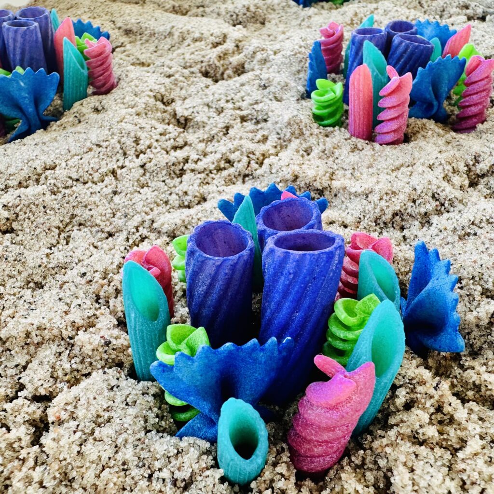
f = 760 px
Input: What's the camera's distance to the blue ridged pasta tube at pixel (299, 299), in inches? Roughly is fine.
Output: 7 inches.
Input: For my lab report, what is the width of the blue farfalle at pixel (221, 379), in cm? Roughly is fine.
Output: 3 centimetres.
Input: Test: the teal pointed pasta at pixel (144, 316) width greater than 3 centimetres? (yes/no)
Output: No.
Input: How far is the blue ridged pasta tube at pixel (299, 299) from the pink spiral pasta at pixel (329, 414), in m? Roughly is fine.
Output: 0.03 metres.
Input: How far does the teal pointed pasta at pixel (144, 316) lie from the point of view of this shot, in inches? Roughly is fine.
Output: 8 inches.
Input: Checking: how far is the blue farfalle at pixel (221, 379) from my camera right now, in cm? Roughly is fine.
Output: 19 centimetres.
